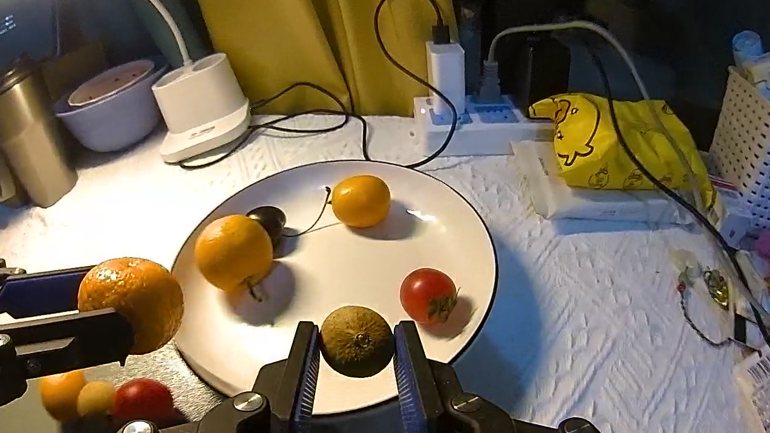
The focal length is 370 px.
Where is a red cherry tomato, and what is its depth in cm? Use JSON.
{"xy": [428, 296], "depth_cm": 16.4}
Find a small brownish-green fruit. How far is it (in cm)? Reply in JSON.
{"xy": [358, 340], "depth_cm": 11.1}
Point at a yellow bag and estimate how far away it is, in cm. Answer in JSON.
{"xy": [613, 147], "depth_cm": 18.7}
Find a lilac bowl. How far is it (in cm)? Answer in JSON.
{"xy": [109, 110], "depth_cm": 31.9}
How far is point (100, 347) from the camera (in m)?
0.098
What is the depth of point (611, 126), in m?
0.190
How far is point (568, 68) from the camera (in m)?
0.240
